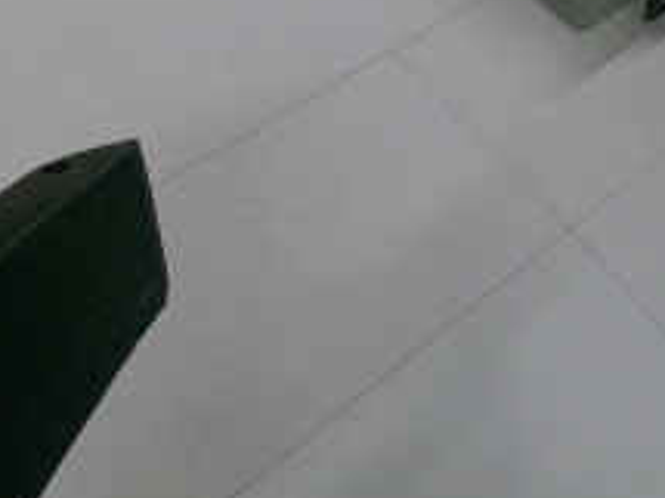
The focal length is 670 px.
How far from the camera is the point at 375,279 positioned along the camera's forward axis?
0.207m

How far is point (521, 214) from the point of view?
213mm

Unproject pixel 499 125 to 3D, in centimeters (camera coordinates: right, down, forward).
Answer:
(5.8, -4.3, 22.8)

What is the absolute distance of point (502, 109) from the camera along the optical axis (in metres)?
0.231

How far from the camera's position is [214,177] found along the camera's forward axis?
0.226 meters

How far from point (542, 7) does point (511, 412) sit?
156mm

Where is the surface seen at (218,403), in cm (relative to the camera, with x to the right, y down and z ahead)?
(-3.1, 4.3, 19.6)

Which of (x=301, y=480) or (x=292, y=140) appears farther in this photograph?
(x=292, y=140)

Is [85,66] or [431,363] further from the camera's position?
[85,66]

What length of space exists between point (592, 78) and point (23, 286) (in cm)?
21.6

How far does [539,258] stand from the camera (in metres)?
0.206

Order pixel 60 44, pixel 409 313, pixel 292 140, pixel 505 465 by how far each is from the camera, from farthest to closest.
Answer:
1. pixel 60 44
2. pixel 292 140
3. pixel 409 313
4. pixel 505 465

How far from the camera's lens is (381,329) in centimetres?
20.1

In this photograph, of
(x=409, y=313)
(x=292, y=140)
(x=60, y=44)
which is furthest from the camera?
(x=60, y=44)

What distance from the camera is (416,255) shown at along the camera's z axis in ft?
0.689

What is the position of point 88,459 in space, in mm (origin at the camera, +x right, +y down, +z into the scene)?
(-63, 56, 193)

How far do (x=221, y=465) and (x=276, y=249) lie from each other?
64 millimetres

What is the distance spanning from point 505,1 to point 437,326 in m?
0.135

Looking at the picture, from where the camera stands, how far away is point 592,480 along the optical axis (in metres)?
0.179

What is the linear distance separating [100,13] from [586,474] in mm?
228

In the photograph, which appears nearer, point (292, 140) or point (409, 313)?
point (409, 313)

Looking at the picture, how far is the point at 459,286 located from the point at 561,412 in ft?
0.157

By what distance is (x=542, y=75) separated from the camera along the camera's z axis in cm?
23.5
